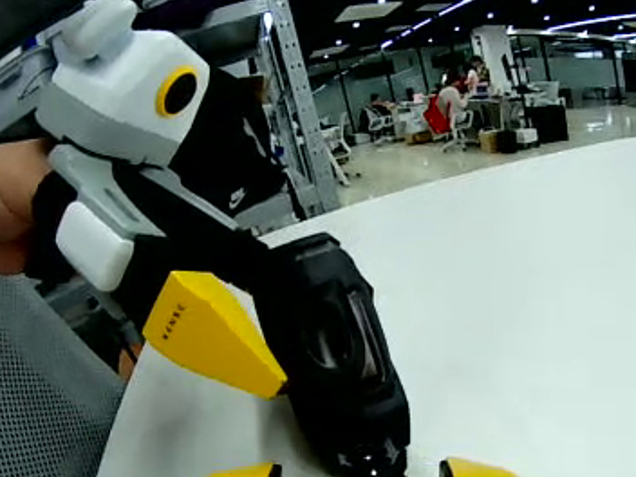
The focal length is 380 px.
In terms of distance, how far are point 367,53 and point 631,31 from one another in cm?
475.2

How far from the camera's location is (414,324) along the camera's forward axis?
0.227m

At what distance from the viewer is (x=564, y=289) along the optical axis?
20.8 centimetres

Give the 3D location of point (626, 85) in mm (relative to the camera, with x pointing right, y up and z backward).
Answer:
(4995, 2811, -4502)

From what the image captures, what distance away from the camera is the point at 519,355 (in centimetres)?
17.0

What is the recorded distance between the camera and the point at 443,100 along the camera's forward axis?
471.3cm

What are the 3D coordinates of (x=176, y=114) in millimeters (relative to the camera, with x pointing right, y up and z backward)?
(-72, 63, -178)

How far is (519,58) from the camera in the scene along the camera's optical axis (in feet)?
16.200

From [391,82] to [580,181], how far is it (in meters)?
5.843

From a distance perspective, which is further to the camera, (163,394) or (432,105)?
(432,105)

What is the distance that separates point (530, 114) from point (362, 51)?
10.098ft

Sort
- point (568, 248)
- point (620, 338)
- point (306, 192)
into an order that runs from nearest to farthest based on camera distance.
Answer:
point (620, 338), point (568, 248), point (306, 192)

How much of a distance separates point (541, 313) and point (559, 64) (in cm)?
662.5

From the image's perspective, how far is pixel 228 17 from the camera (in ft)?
2.729

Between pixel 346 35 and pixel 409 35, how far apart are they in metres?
1.031

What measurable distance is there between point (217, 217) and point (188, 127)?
0.055 metres

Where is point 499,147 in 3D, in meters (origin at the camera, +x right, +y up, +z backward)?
(2.016, 1.088, -3.909)

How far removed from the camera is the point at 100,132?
142 mm

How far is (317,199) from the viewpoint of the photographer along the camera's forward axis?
0.996 metres

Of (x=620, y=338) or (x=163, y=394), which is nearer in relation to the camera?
(x=620, y=338)

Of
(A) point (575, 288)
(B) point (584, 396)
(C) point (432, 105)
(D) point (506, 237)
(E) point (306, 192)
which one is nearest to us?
(B) point (584, 396)

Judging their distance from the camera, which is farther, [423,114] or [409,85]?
[409,85]

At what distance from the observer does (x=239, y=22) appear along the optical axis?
88.8 centimetres
